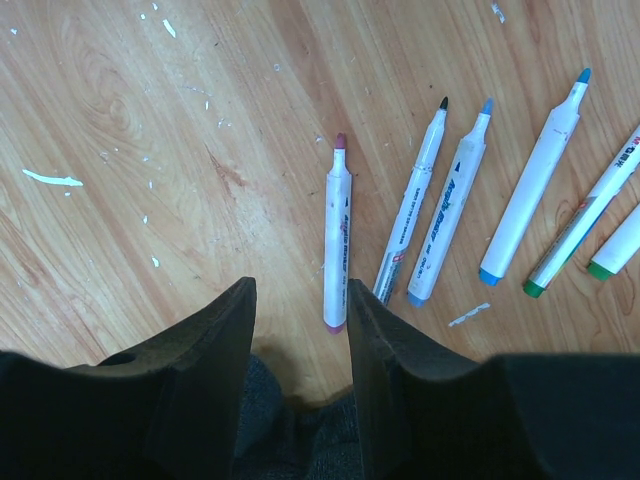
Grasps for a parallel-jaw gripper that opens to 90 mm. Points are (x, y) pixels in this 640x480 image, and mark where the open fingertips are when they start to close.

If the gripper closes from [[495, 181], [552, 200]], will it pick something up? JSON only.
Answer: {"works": true}

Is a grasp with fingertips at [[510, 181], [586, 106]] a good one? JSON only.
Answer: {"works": false, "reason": "slips"}

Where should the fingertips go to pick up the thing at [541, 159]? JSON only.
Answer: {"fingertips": [[497, 174], [558, 191]]}

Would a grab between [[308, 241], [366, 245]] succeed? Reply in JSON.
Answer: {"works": true}

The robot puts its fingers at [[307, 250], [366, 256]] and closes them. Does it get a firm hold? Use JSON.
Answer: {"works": true}

